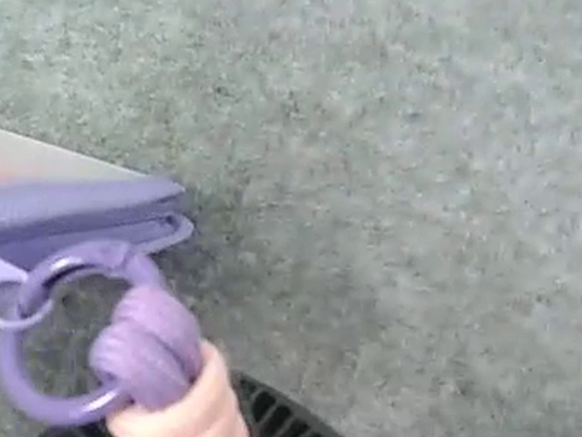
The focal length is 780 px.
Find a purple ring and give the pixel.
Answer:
(61, 342)

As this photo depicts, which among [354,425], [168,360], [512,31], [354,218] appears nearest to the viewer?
[168,360]

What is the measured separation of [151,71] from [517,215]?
157mm

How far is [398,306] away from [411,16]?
0.13 meters

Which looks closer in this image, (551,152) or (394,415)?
(394,415)

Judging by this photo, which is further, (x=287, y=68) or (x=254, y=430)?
(x=287, y=68)

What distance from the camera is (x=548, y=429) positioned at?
0.26m

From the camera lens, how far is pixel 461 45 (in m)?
0.33

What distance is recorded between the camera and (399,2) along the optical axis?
34.0cm

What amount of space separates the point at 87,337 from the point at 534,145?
0.18 m

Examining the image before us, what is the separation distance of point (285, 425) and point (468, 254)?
0.601 ft

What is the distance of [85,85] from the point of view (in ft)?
1.06

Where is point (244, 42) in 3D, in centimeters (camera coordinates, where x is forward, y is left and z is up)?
(33.2, 2.0, 7.4)

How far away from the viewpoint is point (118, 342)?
0.336 ft

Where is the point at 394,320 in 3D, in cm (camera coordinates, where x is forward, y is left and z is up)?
(27.5, -3.7, -3.6)

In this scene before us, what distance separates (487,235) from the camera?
0.954ft

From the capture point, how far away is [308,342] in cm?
27.2

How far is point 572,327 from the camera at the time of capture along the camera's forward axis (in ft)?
0.90
